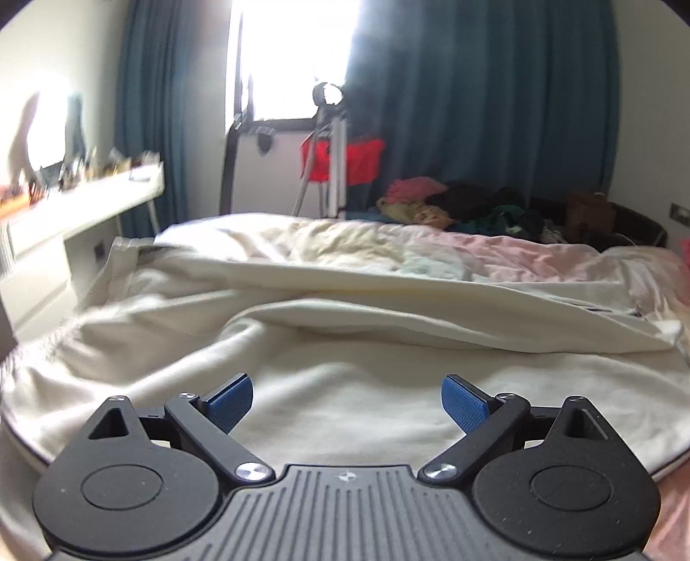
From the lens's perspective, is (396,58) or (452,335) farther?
(396,58)

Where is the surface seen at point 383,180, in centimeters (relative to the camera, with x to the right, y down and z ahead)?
(21.6, -69.6, 177.8)

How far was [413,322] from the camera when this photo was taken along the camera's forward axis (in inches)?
15.43

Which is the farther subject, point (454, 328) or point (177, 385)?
point (454, 328)

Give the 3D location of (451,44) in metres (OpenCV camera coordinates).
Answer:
(0.608, -1.476, 1.345)

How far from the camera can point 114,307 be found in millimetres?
359

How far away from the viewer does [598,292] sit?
1.787 ft

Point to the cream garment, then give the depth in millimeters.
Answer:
(367, 401), 299 millimeters

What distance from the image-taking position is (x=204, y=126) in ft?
5.97

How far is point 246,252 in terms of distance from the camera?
1.888 feet

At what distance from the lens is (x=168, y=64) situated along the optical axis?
158.6 centimetres

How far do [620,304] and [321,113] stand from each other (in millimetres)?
1189

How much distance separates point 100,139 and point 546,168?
303.7 centimetres

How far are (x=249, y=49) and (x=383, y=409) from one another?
2.33 metres

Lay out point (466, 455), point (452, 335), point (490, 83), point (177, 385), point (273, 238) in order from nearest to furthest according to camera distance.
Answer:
1. point (466, 455)
2. point (177, 385)
3. point (452, 335)
4. point (273, 238)
5. point (490, 83)

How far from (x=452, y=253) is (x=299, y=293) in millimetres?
358

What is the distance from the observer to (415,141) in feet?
5.48

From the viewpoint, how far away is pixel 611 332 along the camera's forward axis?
0.38m
